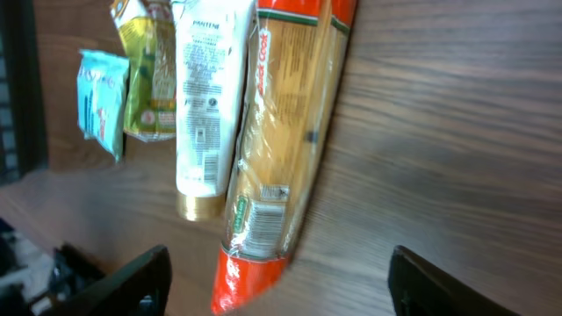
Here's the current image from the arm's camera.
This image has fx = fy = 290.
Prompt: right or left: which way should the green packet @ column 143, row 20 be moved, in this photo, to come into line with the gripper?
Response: Right

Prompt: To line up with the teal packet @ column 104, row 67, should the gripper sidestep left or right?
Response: Left

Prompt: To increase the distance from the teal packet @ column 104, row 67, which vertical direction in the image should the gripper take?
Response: Down

